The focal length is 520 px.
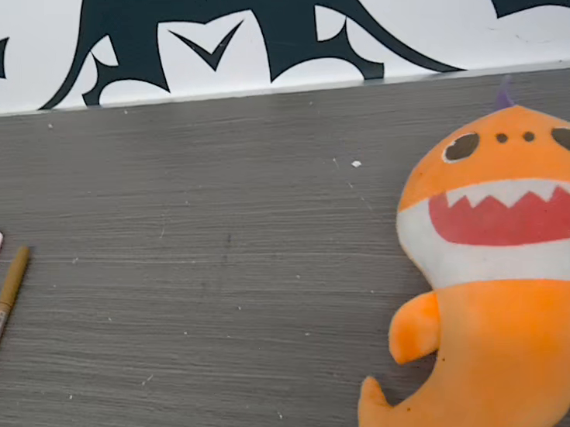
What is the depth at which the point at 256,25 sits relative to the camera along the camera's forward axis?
0.559 meters

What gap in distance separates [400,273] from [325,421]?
11.9 centimetres

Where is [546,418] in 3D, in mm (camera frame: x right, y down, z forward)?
(125, 96, 290)

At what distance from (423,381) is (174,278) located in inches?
7.68

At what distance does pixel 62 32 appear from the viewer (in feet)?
1.899

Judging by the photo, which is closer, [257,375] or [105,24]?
[257,375]

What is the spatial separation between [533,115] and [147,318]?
290 millimetres

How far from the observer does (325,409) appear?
0.340 metres

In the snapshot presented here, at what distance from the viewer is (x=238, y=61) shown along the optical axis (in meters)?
0.588

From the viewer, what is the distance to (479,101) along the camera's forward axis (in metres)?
0.513

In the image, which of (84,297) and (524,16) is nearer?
(84,297)

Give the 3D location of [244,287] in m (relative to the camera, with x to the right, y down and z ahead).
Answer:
(-0.036, 0.054, 0.407)

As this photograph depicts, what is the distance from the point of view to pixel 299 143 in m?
0.507

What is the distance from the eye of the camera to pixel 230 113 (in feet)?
1.819

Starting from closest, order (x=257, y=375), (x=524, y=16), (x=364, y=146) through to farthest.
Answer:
(x=257, y=375)
(x=364, y=146)
(x=524, y=16)

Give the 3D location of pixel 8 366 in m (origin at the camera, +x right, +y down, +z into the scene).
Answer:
(-0.220, 0.115, 0.380)

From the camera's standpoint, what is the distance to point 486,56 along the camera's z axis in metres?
0.565

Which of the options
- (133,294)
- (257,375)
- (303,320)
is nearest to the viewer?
(257,375)

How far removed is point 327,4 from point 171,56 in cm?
18.3

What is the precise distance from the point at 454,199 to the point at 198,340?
0.195m

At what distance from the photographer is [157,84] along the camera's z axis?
24.19 inches

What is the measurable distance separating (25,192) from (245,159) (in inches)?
9.41

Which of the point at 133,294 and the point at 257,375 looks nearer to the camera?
the point at 257,375
